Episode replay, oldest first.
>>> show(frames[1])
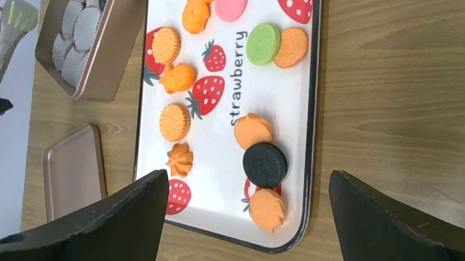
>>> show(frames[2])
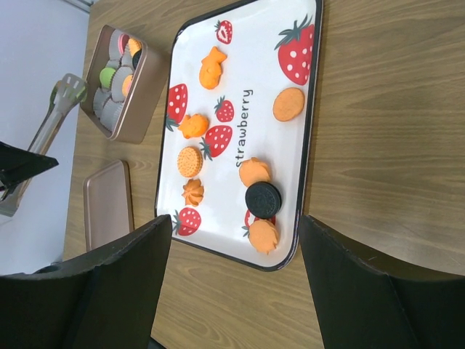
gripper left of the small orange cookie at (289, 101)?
yes
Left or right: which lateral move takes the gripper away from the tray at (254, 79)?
left
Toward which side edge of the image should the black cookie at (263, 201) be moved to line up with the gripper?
left
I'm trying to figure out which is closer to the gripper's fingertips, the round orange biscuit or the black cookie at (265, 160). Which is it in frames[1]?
the black cookie
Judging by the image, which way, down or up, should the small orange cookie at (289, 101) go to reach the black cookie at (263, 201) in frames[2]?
down
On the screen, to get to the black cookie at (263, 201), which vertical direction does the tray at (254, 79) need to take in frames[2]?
down
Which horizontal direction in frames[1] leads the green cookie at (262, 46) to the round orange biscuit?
left
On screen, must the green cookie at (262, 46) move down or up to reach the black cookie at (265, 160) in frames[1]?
down
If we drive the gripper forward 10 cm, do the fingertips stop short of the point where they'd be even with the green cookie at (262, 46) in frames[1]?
yes
